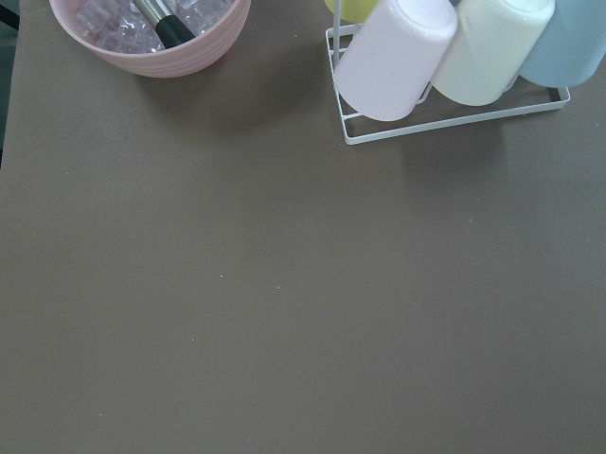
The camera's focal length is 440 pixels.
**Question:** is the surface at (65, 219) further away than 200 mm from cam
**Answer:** Yes.

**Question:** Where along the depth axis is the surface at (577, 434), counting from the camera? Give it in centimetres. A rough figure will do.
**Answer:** 38 cm.

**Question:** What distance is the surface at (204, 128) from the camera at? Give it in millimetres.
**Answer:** 471 mm.

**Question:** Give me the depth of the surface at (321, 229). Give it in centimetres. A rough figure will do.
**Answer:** 44 cm, roughly.

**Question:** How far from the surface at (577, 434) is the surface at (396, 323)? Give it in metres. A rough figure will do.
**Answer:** Somewhere around 0.18 m.

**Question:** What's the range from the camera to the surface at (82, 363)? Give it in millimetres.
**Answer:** Approximately 422 mm.

